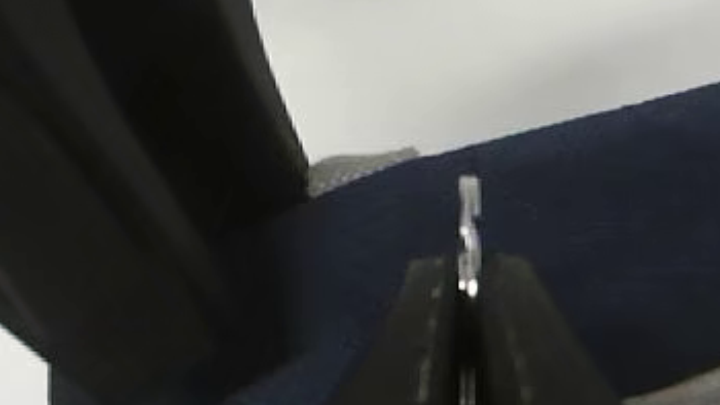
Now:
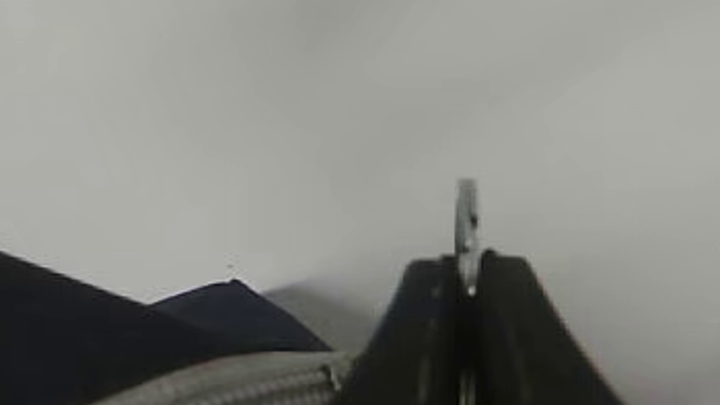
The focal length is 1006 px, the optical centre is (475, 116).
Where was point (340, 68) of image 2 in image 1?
[694, 50]
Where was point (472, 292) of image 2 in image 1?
on the gripper
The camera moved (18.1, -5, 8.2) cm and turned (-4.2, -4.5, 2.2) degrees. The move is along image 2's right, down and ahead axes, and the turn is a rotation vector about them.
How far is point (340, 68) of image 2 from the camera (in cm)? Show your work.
In image 1: (694, 50)
Lens distortion: small
Corrected for the turn = (694, 50) rotated by (4.2, 4.5, -2.2) degrees = (776, -37)
Disparity in x = 776 − 340 = 436 px
Pixels from centre = 776 − 475 = 301 px
Depth = (focal length × move right − pixels from centre × move ahead) ÷ disparity = (1006 × 18.1 − 301 × 8.2) ÷ 436 = (18208.6 − 2468.2) ÷ 436 = 15740.4 ÷ 436 = 36.1 cm
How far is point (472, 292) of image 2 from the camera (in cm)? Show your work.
In image 1: it moves with the camera, so can't triangulate
Depth ≈ 10.6 cm
